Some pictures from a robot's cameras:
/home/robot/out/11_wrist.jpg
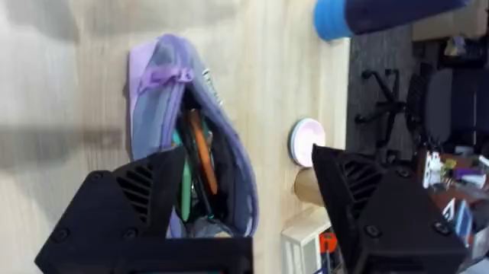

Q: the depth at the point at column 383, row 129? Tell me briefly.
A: Close to 98.7 inches.
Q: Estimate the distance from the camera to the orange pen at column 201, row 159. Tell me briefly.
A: Depth: 12.2 inches.
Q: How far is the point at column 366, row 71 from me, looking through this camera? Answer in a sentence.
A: The camera is 87.9 inches from the point at column 366, row 71.
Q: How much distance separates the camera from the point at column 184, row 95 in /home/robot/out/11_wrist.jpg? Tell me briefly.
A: About 10.6 inches from the camera.
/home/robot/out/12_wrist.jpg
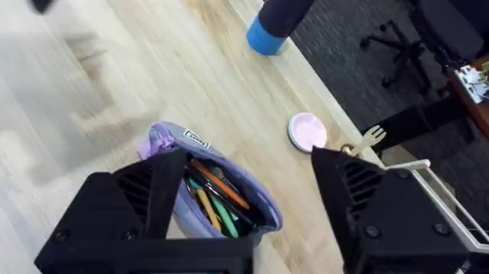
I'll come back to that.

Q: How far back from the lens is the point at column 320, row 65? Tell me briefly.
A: 76.0 inches, roughly.
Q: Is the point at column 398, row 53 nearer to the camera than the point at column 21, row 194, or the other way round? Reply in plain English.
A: The point at column 21, row 194, by the look of it.
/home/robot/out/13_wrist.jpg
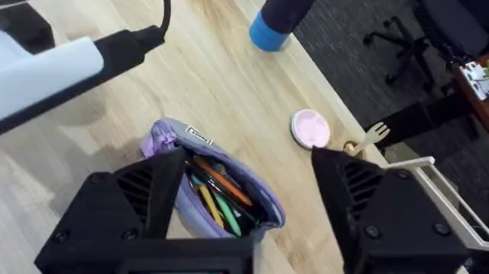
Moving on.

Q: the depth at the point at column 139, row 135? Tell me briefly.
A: I'd say 16.2 inches.
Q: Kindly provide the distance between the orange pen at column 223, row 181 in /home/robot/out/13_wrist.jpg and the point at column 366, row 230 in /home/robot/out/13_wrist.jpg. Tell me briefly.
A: I get 11.8 inches.
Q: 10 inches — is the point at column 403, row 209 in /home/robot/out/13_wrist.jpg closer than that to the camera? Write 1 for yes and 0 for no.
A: 1
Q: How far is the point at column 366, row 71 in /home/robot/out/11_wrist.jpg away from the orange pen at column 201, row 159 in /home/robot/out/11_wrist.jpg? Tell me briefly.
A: It comes to 87.9 inches.
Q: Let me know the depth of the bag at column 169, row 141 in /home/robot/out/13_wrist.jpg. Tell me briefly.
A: It's 12.9 inches away.
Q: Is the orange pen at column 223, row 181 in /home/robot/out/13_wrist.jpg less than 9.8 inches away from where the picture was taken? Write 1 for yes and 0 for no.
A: 0
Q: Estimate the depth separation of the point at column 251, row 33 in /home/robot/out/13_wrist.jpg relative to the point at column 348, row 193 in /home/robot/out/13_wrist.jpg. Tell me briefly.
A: About 16.9 inches further away.
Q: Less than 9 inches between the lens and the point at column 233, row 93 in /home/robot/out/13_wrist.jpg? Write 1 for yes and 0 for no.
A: 0
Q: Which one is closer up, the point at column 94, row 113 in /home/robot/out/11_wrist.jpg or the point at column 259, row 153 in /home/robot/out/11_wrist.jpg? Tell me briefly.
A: The point at column 94, row 113 in /home/robot/out/11_wrist.jpg, it seems.
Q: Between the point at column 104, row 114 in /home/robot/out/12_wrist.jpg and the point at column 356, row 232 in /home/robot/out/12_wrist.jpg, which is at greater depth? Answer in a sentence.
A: The point at column 104, row 114 in /home/robot/out/12_wrist.jpg is the more distant one.
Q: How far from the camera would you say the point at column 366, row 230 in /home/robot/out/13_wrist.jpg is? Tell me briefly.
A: It's 4.3 inches away.
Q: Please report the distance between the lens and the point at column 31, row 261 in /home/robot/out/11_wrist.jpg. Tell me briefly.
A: 9.8 inches or so.
